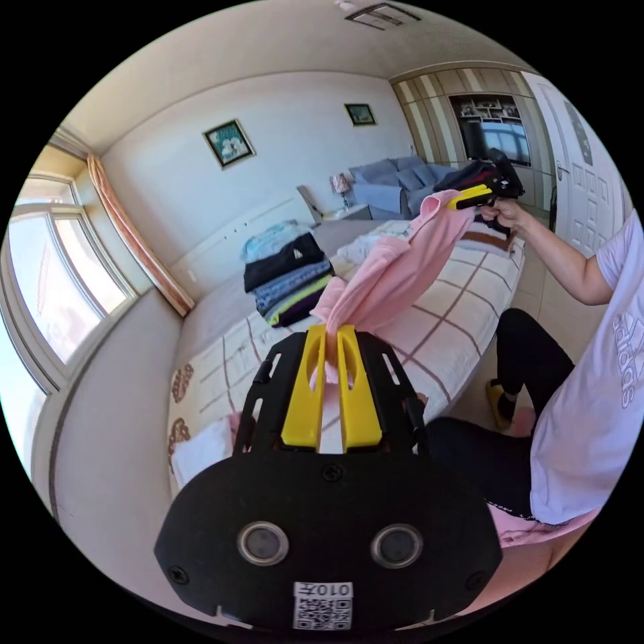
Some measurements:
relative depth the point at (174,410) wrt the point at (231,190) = -0.9 m
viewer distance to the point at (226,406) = 0.7 m
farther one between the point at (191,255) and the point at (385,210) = the point at (385,210)
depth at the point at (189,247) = 1.7 m
